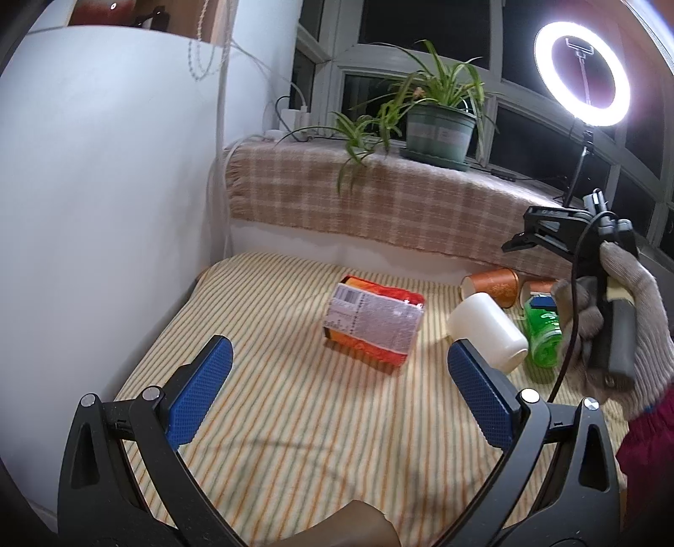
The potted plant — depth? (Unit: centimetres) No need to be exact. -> 40 cm
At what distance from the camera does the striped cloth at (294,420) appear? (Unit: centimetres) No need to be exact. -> 21 cm
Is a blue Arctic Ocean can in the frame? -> no
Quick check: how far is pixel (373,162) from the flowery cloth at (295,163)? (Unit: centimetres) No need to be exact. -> can't see any flowery cloth
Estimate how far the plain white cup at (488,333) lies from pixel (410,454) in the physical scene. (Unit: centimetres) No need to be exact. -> 16 cm
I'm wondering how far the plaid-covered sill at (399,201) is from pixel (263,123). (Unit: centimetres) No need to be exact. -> 38 cm
